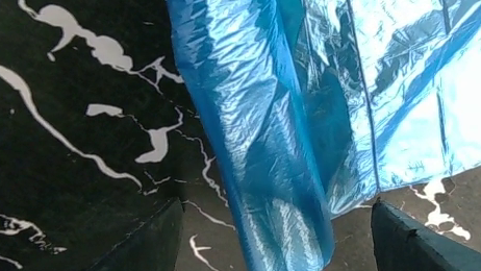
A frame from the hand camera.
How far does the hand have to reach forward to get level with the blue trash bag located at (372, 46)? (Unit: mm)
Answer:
30mm
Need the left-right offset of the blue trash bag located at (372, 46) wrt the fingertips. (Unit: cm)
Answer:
right by 3.2cm
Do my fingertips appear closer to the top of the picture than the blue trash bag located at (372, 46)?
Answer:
no
